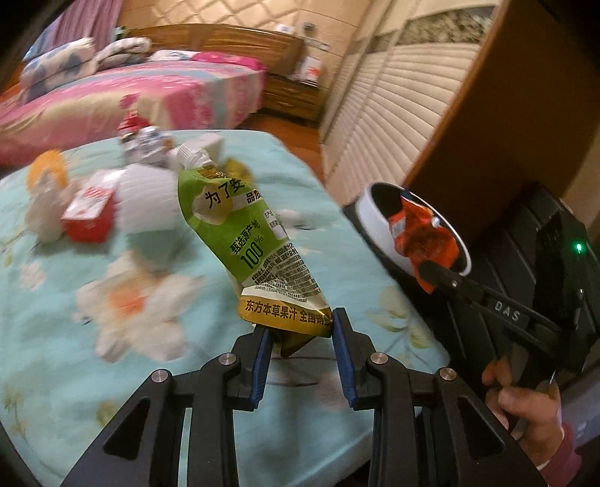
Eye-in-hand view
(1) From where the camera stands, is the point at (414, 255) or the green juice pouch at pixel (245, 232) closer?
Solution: The green juice pouch at pixel (245, 232).
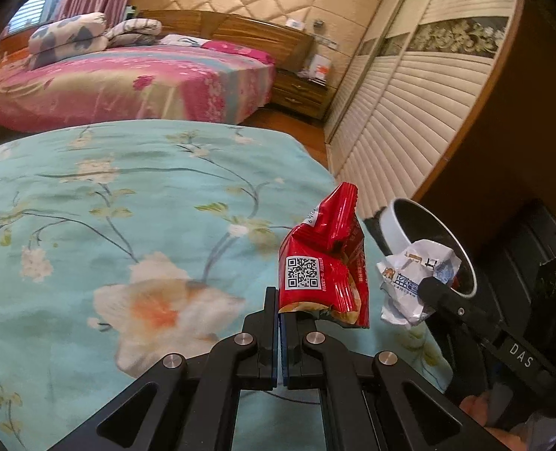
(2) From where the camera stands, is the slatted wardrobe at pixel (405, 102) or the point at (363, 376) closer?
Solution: The point at (363, 376).
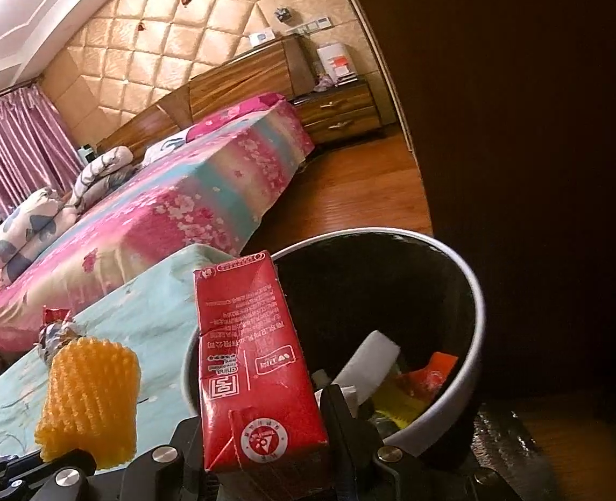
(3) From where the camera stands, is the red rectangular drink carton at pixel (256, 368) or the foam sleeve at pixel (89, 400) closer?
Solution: The red rectangular drink carton.
